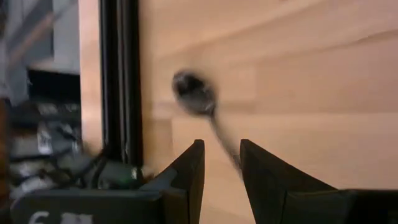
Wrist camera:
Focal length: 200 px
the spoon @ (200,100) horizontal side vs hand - left
